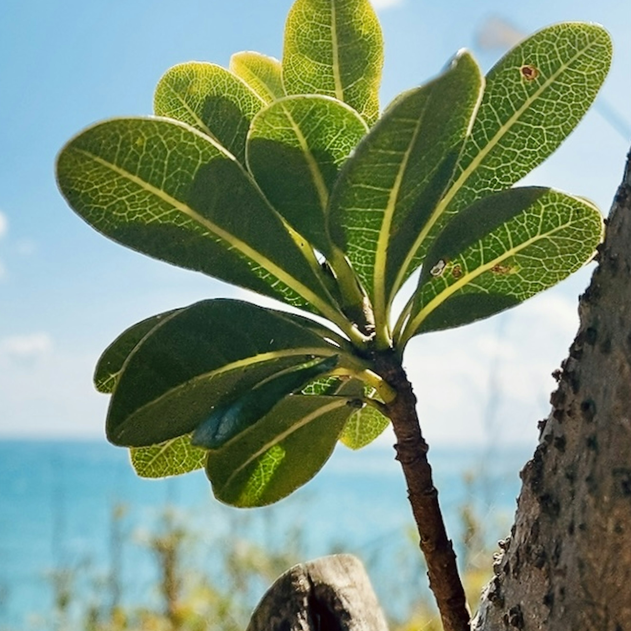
distance camera to the brown stem near [434, 537]: 31.7 cm.
camera range to the green leaf near [187, 206]: 30.8 cm.
viewer distance to the young sprout near [330, 249]: 31.5 cm.
